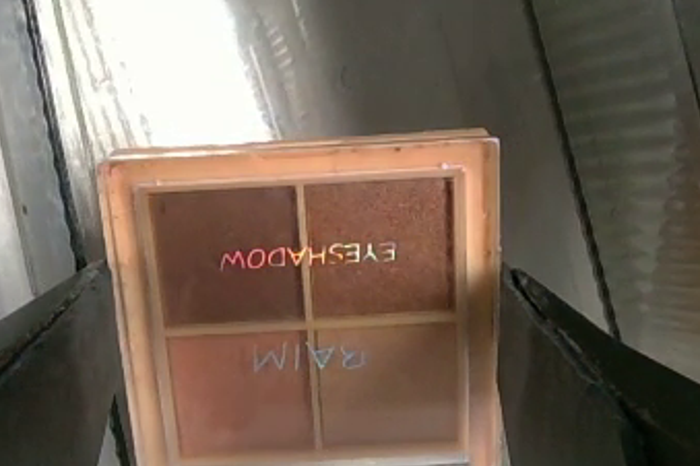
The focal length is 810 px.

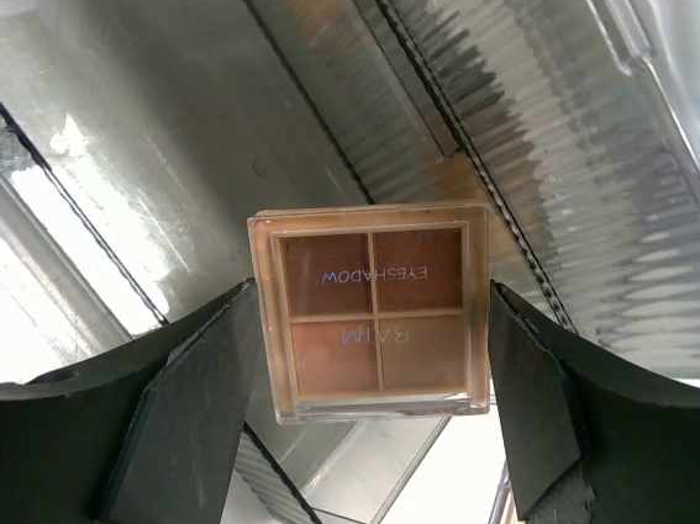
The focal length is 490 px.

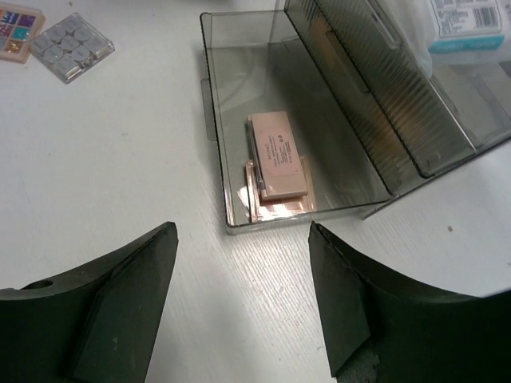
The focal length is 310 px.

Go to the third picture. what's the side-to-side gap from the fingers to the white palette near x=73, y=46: Roughly 8.1 inches to the left.
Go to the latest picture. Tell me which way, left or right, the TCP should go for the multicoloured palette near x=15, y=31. That's left.
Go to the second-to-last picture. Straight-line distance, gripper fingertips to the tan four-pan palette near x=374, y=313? About 0.3 inches straight-line.
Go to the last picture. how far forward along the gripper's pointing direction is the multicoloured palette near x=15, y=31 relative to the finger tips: Roughly 11.6 inches ahead of the tips.
